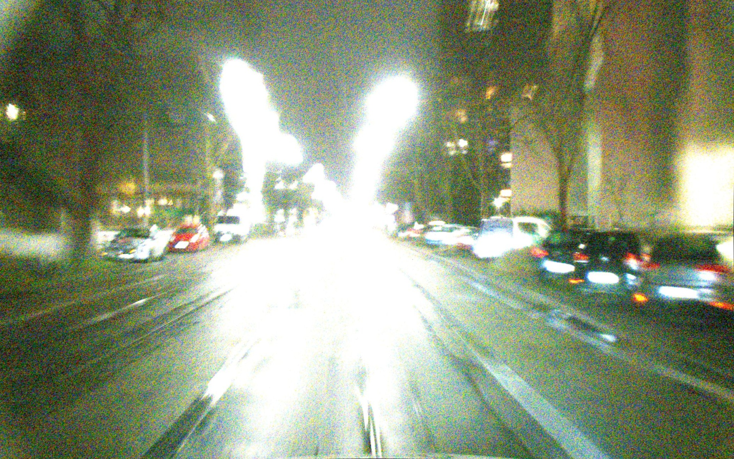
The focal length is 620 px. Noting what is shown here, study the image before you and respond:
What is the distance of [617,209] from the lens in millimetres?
33329

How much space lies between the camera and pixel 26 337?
27.7 feet

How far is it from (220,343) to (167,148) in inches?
2949

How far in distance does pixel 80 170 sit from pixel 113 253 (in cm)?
460

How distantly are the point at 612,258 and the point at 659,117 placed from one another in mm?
23322

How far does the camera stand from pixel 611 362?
7298mm

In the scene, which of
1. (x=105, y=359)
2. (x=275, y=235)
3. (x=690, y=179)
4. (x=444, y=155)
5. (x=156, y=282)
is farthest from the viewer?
(x=275, y=235)

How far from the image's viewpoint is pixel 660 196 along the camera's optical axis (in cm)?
3249

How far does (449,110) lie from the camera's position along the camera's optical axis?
35990 millimetres

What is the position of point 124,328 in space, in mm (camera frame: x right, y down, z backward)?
(-3698, 1458, -9172)

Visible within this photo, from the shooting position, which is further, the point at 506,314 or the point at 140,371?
the point at 506,314

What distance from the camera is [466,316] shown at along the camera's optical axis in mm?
10444

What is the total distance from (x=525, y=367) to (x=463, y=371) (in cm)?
74

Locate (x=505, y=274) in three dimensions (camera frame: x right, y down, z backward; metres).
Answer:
(3.80, 1.33, -17.76)

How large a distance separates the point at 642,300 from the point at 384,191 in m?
64.4

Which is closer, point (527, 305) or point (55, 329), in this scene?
point (55, 329)

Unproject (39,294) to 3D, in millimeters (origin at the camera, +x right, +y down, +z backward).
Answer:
(-8098, 1581, -14978)

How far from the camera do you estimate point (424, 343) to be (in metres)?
8.06

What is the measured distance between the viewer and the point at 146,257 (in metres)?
25.2

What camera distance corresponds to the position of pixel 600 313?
1187 centimetres

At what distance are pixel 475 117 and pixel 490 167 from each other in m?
3.43

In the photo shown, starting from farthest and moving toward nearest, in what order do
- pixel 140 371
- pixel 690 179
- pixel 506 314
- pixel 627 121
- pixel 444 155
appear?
1. pixel 444 155
2. pixel 627 121
3. pixel 690 179
4. pixel 506 314
5. pixel 140 371

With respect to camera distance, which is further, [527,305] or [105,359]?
[527,305]
